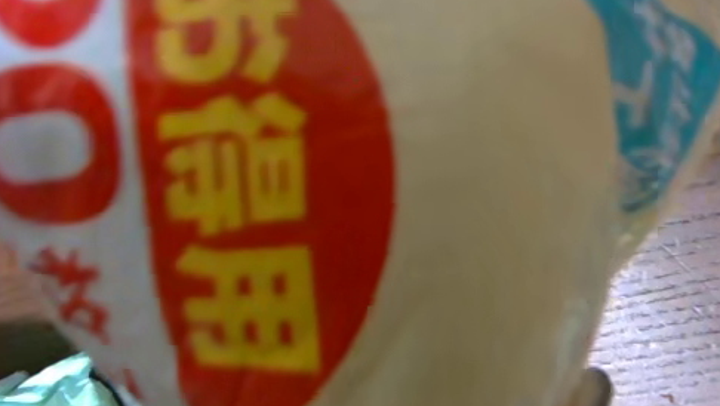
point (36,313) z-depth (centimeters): 15.6
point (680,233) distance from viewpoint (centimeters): 9.9
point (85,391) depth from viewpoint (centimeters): 14.7
